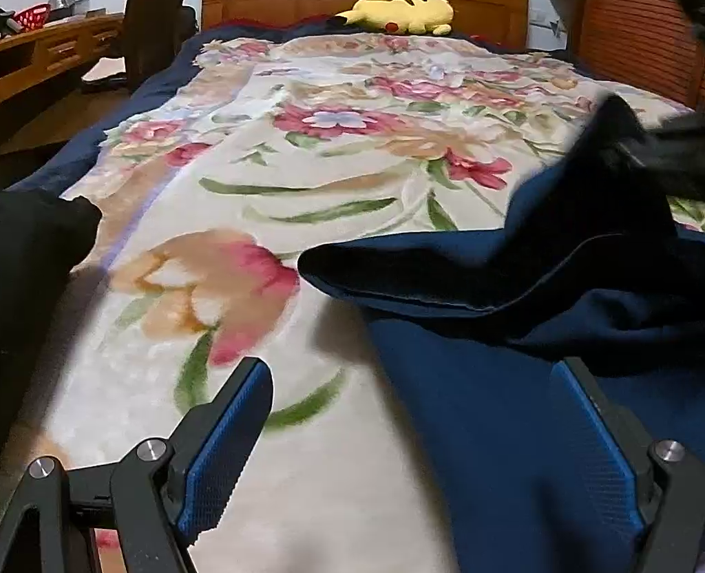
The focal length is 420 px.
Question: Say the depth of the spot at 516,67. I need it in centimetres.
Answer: 116.5 centimetres

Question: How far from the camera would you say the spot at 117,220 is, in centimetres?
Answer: 37.4 centimetres

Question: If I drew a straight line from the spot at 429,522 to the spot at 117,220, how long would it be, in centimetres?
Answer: 37.7 centimetres

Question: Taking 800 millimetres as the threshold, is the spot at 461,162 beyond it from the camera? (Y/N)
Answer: N

